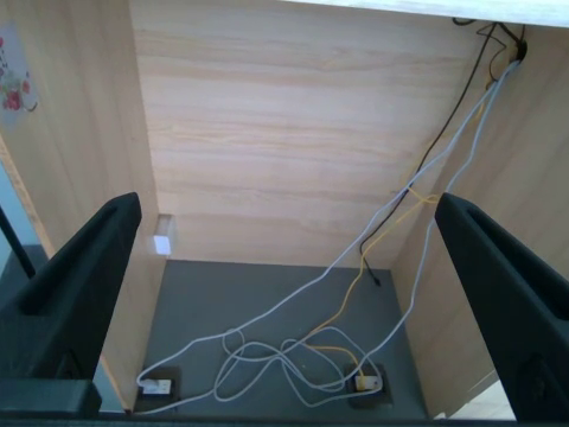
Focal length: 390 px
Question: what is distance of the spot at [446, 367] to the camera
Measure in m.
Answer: Around 1.015 m.

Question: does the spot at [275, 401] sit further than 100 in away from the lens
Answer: No.

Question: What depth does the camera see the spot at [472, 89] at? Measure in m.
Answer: Around 0.902 m.

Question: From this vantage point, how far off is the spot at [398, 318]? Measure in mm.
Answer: Around 1240 mm.

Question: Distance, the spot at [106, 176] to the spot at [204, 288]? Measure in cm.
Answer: Around 66.3 cm.

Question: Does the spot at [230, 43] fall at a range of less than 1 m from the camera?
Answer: Yes.

